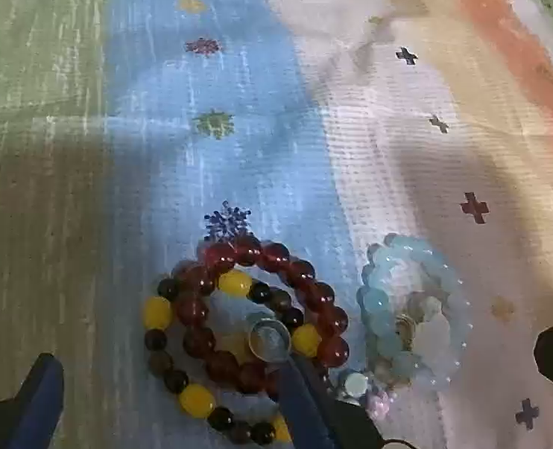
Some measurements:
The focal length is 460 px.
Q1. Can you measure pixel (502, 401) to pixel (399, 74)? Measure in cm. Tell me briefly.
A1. A straight line from pixel (502, 401) to pixel (399, 74) would be 20.2 centimeters long.

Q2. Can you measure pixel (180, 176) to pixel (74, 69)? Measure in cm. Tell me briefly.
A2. A straight line from pixel (180, 176) to pixel (74, 69) would be 9.5 centimeters long.

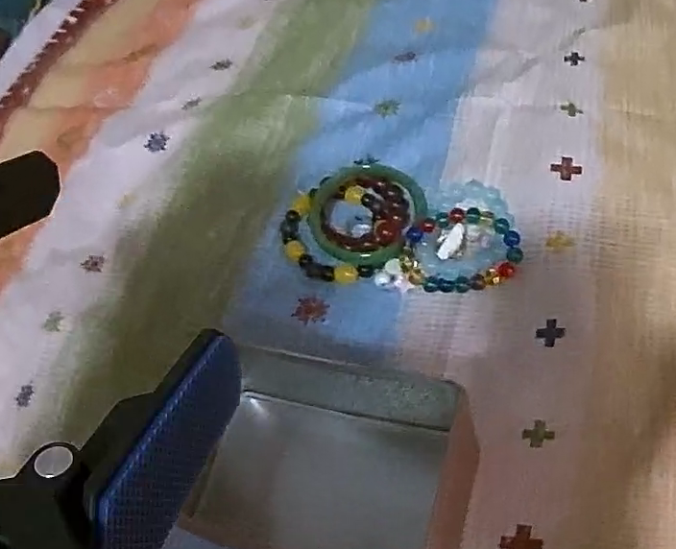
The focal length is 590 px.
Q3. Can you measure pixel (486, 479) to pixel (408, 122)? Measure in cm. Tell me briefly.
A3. A straight line from pixel (486, 479) to pixel (408, 122) would be 26.1 centimeters long.

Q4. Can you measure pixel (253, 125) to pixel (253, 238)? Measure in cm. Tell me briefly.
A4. A straight line from pixel (253, 125) to pixel (253, 238) would be 11.2 centimeters long.

